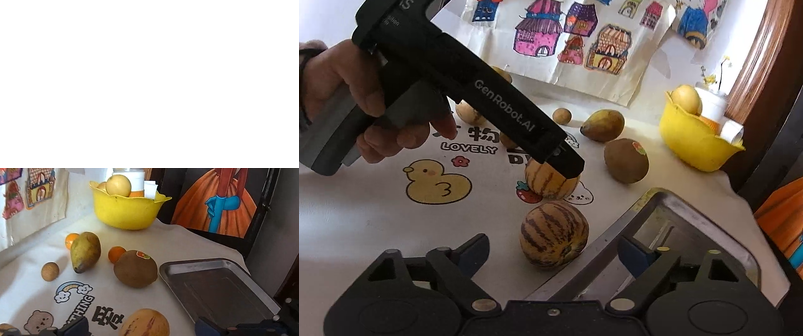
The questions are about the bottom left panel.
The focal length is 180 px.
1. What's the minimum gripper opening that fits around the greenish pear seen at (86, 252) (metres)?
0.052
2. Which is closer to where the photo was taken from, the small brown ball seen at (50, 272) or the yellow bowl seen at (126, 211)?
small brown ball
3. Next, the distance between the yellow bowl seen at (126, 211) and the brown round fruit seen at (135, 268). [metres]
0.195
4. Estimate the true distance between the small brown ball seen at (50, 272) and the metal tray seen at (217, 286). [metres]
0.287
